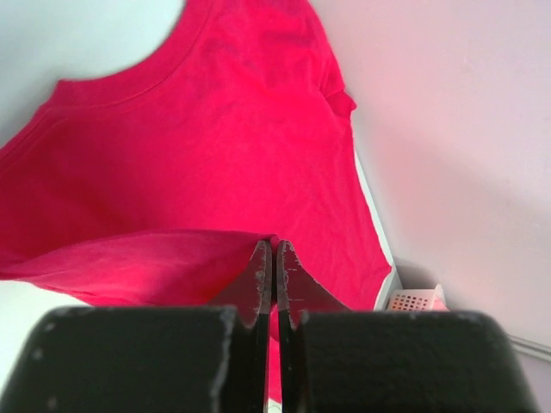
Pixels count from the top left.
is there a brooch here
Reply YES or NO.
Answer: NO
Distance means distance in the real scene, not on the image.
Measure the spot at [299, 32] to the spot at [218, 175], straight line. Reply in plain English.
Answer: Just about 186 mm.
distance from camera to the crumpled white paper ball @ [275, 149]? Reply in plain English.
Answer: I don't see the crumpled white paper ball anywhere in the frame.
